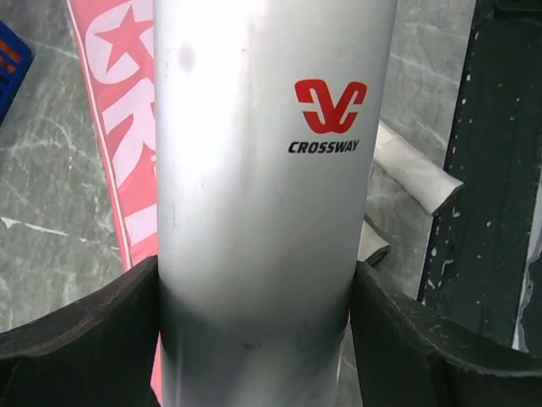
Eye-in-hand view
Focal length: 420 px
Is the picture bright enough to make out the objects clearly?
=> Yes, it's well lit
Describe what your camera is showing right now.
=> Two black gripper fingers are on either side of a white and silver cylinder with a red logo and the word CROSSWAY, above a grey marbled surface with a pink and white printed item and pale rolled pieces.
From where the camera is, is the spot at pixel <302, 289> the more distant one compared to the spot at pixel <519, 211>?
=> No
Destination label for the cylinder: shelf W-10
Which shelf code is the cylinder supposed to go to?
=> W-10
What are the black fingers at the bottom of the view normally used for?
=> They are used for gripping and holding objects.
How far is the point at <269, 174> from me, looking through this camera? Report lengths in centimetres.
=> Approximately 9.8 centimetres
